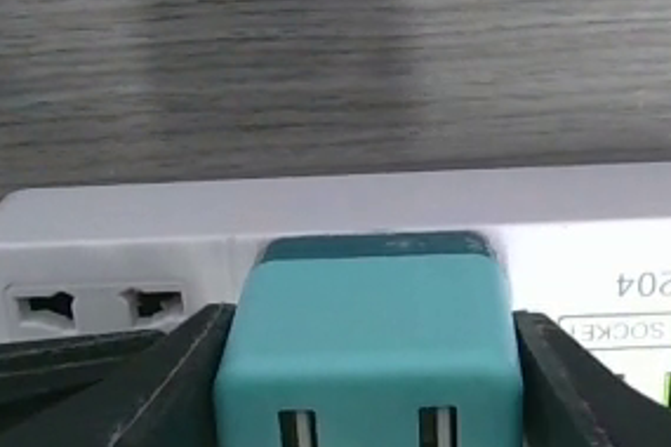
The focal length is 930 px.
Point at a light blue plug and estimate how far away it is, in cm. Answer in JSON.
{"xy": [368, 391], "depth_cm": 11.7}
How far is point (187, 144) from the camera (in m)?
0.183
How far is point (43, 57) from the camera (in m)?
0.177
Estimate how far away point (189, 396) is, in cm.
11.1
